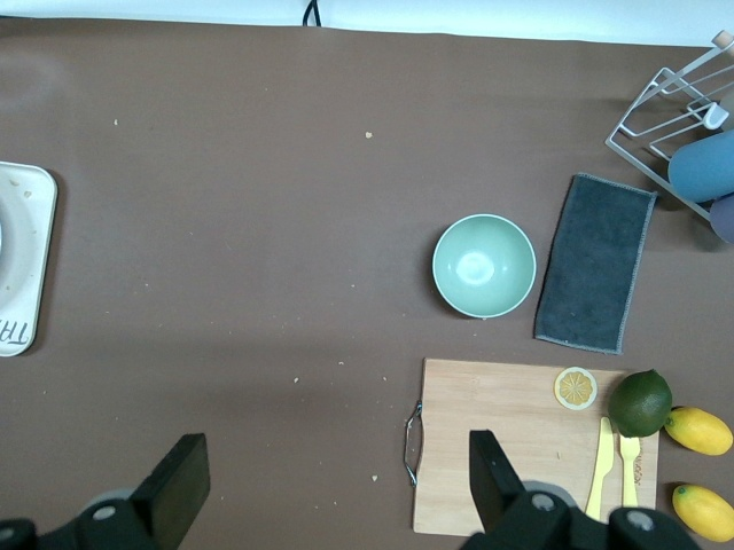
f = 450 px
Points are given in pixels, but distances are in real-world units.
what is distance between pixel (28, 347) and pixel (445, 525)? 62.1 centimetres
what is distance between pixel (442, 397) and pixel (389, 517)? 18.2 centimetres
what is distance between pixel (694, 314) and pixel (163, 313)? 74.3 centimetres
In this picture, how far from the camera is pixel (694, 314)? 61.9 centimetres
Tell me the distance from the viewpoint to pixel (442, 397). 60.4 centimetres
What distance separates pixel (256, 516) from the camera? 60.5 centimetres
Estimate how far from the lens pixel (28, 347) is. 60.4 centimetres
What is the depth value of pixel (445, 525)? 59.8 centimetres
